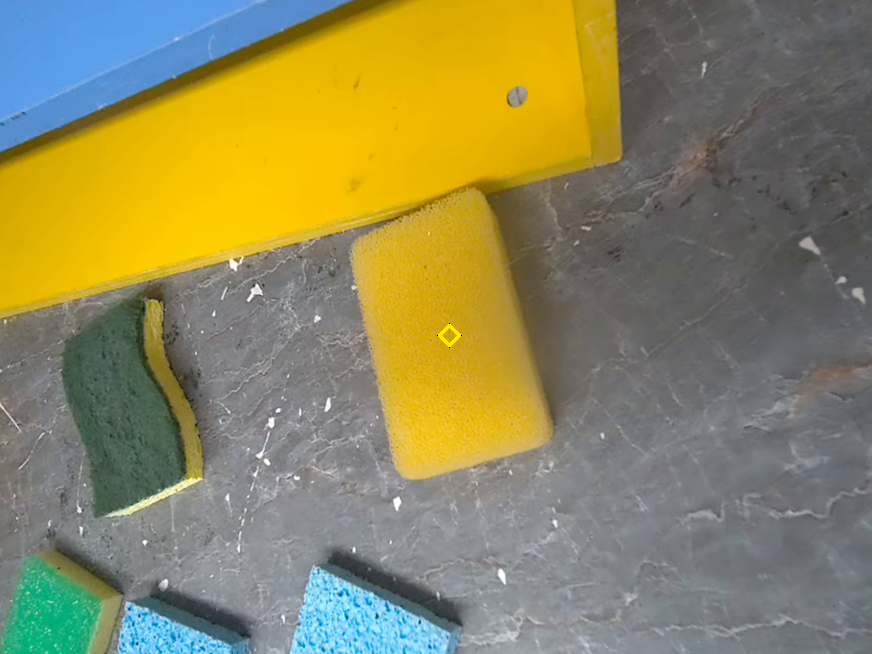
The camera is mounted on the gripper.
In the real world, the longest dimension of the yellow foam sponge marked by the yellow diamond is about 4.5 in.
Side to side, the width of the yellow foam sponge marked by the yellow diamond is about 2.8 in.
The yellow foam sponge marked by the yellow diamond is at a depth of 10.1 in.
